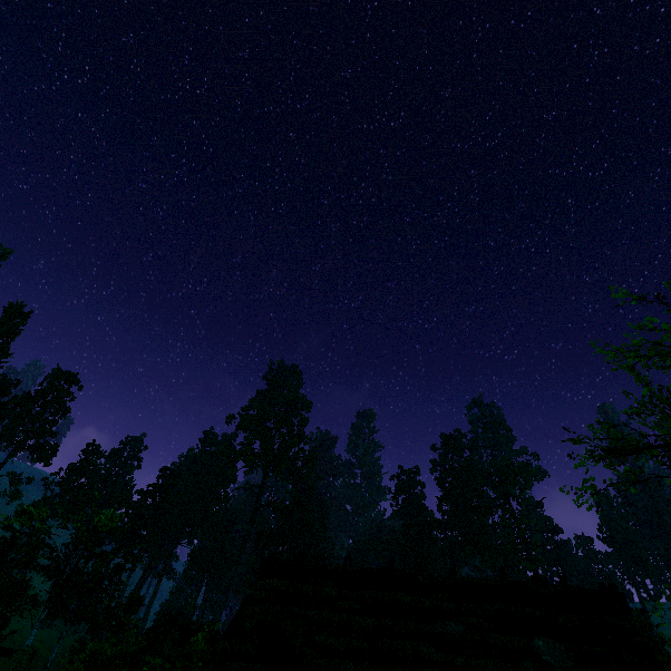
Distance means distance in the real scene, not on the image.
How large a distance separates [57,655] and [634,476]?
2347 inches

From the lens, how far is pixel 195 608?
62988mm

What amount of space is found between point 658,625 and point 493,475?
44430mm

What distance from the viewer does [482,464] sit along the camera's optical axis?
247ft

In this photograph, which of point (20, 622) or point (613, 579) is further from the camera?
point (613, 579)

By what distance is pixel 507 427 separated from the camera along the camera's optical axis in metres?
77.9

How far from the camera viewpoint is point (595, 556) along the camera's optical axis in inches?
3065

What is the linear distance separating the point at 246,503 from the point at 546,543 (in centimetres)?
6304

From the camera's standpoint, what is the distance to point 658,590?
242 feet

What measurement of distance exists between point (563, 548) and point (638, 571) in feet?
39.6

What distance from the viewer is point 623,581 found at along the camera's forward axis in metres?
71.6

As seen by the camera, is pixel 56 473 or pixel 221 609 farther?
pixel 56 473

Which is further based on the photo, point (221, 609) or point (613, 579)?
point (613, 579)

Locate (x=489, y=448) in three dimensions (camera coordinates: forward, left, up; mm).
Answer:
(78717, -33644, -24710)

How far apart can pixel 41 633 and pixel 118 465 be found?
25.1 meters

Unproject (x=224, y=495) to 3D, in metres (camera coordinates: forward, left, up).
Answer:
(70.40, 21.88, -31.49)

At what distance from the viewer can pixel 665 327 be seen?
9670mm

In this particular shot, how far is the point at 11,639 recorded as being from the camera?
3896 centimetres

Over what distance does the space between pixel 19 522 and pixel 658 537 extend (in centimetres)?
10937

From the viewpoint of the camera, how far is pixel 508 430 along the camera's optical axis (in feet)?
251

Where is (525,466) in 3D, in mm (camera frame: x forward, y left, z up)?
(63307, -33251, -22955)
